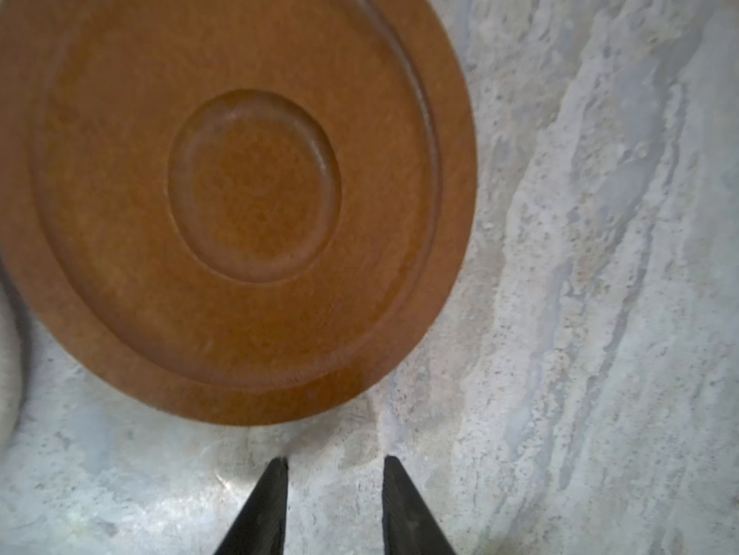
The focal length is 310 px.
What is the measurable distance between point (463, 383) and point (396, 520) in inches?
1.80

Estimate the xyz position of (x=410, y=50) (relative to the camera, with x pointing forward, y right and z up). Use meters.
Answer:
(0.077, 0.009, 0.049)

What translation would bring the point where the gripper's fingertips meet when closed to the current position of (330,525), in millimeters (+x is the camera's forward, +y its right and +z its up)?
(8, -2, -22)

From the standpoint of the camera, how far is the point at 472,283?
0.10 m

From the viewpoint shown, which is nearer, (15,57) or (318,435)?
(15,57)

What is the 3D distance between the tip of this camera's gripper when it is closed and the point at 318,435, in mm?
10

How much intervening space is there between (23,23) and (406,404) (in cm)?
12.6

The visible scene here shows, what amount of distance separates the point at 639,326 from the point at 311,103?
0.13 meters

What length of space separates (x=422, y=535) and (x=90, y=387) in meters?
0.09

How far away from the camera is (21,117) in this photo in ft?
0.19

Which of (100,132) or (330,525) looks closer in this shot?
(100,132)

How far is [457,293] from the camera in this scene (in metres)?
0.10

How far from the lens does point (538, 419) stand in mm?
117

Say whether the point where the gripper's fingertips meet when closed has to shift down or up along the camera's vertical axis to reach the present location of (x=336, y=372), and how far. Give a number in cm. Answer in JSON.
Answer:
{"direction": "up", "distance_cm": 3.1}

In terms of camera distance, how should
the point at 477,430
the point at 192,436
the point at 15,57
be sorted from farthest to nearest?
1. the point at 477,430
2. the point at 192,436
3. the point at 15,57

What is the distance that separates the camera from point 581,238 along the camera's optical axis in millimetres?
110

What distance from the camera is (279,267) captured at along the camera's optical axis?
8.0 cm

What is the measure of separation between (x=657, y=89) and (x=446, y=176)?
77 millimetres

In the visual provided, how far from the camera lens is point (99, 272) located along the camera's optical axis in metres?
0.07

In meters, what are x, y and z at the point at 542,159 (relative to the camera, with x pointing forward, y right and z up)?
(0.102, 0.051, 0.033)

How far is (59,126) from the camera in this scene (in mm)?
60

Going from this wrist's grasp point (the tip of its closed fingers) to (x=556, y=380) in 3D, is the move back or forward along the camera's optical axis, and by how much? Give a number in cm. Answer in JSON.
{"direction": "forward", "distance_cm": 2.5}

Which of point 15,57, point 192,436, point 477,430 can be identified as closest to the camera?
point 15,57

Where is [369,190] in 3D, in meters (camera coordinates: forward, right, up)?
(0.082, -0.001, 0.021)

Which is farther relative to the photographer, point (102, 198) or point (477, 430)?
point (477, 430)

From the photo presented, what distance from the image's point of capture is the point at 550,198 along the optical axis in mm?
105

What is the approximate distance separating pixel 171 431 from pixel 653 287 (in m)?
0.17
